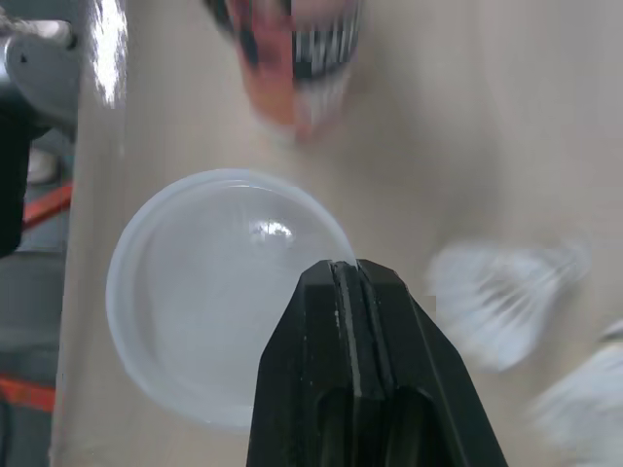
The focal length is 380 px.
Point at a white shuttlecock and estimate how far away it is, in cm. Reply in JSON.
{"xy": [496, 292], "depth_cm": 20.2}
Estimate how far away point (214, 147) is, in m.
0.214
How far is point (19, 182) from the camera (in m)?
0.374
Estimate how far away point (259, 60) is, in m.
0.169
